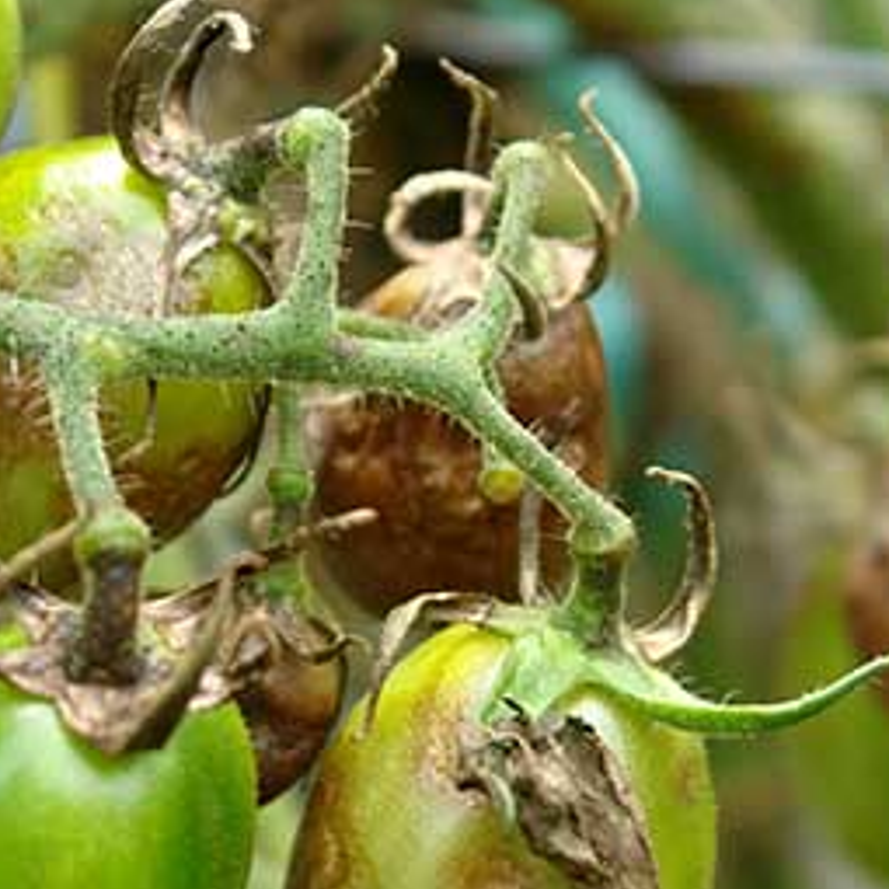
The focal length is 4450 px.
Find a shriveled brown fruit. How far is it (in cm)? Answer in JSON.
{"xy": [451, 458], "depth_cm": 37.5}
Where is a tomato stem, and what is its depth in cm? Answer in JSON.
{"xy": [196, 336], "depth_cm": 33.0}
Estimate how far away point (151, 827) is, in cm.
32.6
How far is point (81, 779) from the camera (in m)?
0.33
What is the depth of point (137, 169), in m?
0.35
